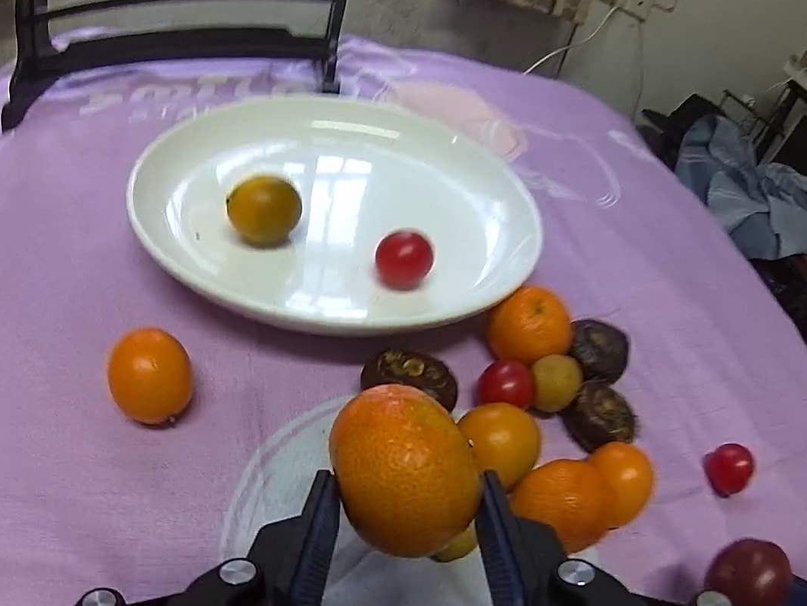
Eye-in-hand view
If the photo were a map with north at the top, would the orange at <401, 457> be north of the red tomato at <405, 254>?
No
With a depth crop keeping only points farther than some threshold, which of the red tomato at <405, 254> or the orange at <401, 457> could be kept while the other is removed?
The red tomato
